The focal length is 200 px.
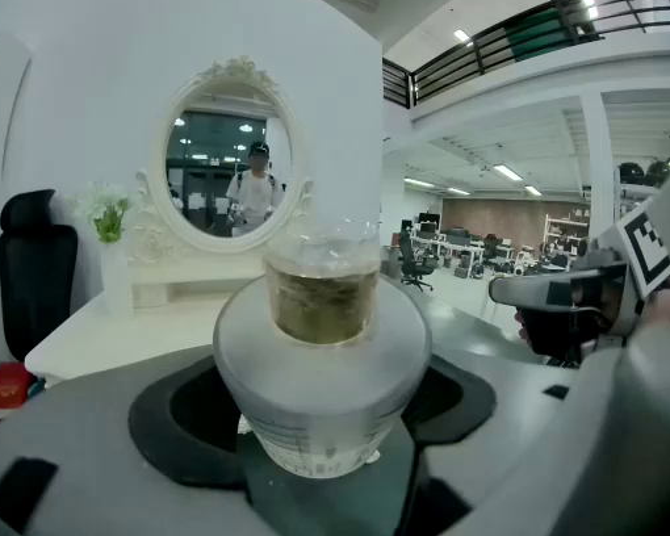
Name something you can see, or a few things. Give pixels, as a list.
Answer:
- upright small bottle [325, 342]

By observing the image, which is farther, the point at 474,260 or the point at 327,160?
the point at 474,260

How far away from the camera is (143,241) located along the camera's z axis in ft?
1.553

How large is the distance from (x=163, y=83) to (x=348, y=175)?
802 mm

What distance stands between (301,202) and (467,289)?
414.2 centimetres

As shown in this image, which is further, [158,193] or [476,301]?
[476,301]

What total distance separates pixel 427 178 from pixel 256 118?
15.361 feet

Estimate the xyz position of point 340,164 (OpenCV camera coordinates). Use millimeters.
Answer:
(31, -443, 784)

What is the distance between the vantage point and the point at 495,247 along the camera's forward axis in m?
4.877

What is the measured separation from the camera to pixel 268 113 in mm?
583

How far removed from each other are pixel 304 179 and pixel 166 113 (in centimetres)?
53.7

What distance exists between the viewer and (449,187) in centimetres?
435.9

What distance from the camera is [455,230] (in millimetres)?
5087

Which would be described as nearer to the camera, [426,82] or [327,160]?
[327,160]

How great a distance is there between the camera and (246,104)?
0.538 meters

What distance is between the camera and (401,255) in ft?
12.709

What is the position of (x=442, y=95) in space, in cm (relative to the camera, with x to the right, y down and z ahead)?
(149.2, -223.5, 190.7)

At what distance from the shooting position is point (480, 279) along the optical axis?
4466mm
